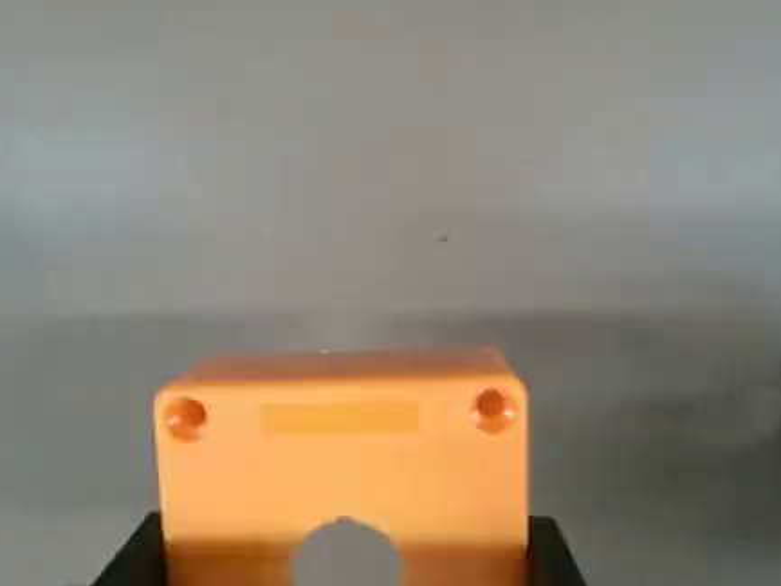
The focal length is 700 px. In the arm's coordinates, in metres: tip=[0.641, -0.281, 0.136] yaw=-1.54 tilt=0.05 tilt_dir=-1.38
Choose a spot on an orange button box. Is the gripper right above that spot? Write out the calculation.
Orange button box: at (343, 462)
Spot straight below the gripper: (362, 394)
Gap right in the image ≈ -0.001 m
Gap up in the image ≈ 0.024 m (measured parallel to the ground, though from here the point appears below the landing spot)
Image right, in the arm's axes = (cos(yaw), sin(yaw)) = (cos(-1.54), sin(-1.54)) = (0.031, -1.000)
Image up, in the arm's axes = (-sin(yaw), cos(yaw)) = (1.000, 0.031)
Move = gap right × image right + gap up × image up = -0.001 × (0.031, -1.000) + 0.024 × (1.000, 0.031) = (0.024, 0.002) m
Target = tip + move = (0.641, -0.281) + (0.024, 0.002) = (0.665, -0.279) m
Distance to move = √(0.024² + 0.002²) = 0.024 m
Lined up (within 0.02 m)? 0.024 ≥ 0.02, so no
